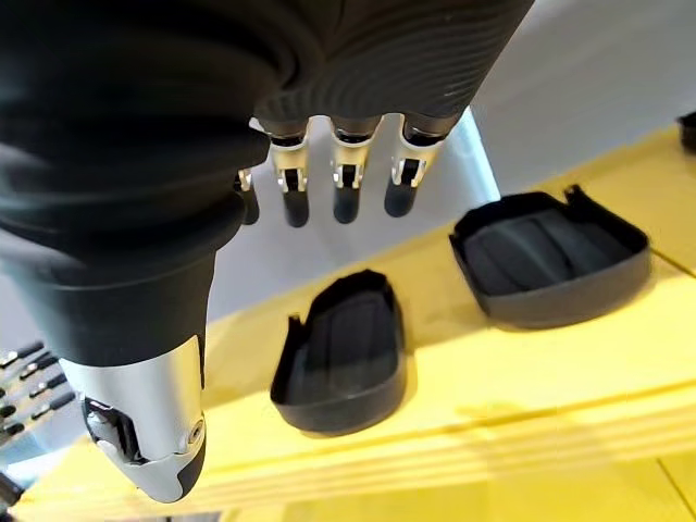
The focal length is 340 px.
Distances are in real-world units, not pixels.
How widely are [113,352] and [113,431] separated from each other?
28 millimetres

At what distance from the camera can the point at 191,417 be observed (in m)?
0.093

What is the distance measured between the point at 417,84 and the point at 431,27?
0.018 metres

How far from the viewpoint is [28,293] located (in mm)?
59

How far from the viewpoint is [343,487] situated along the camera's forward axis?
0.938 ft

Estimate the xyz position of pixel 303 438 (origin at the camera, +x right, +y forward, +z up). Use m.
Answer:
(-0.025, 0.314, -0.147)

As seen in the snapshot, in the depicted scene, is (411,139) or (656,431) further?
(656,431)

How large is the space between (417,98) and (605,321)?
10.52 inches

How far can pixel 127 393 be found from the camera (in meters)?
0.079

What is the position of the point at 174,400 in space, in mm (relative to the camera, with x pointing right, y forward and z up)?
(-39, 86, -31)

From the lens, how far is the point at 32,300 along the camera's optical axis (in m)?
0.061

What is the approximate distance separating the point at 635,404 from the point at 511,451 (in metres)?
0.081

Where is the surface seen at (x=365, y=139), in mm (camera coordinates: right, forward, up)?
(16, 157, 63)

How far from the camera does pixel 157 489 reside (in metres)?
0.100

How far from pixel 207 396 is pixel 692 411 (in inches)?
18.96

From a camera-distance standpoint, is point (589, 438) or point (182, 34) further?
point (589, 438)

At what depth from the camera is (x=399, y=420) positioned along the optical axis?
0.280m

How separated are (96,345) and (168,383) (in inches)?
0.78

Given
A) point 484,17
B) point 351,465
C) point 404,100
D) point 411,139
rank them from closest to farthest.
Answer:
point 484,17, point 404,100, point 411,139, point 351,465

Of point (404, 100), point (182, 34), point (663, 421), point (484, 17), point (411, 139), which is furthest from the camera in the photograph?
point (663, 421)

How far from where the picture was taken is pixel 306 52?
0.060 metres

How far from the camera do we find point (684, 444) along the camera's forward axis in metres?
0.205

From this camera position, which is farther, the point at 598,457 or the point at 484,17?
the point at 598,457
